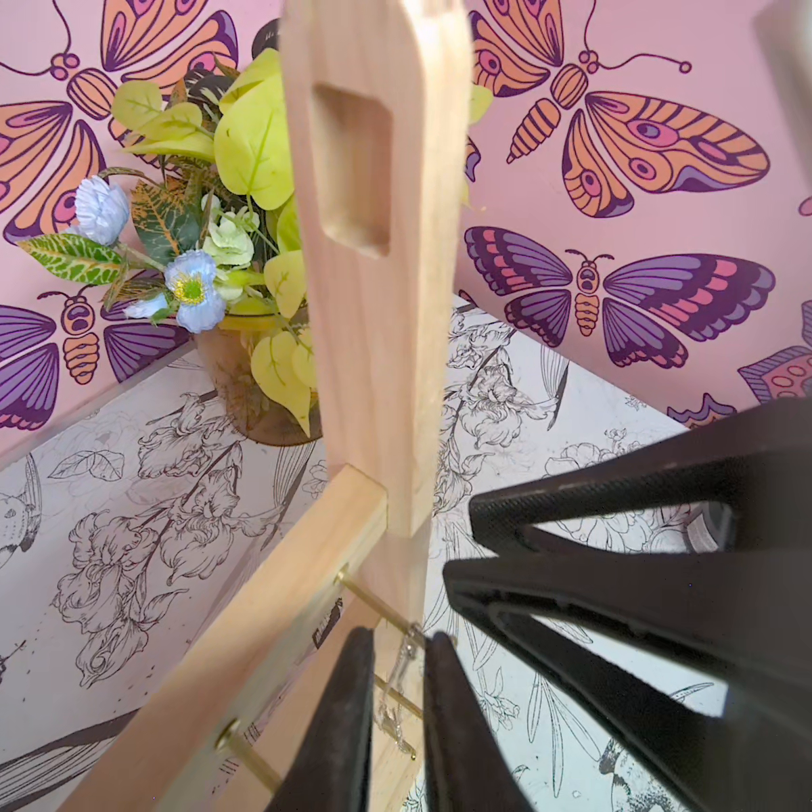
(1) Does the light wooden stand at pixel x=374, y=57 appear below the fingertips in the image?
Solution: no
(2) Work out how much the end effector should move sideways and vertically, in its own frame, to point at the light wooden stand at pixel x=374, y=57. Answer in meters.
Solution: 0.003 to the left, 0.098 up
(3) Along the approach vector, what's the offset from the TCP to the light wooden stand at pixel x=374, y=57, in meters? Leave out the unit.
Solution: 0.006
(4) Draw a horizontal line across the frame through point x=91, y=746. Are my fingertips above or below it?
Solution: above
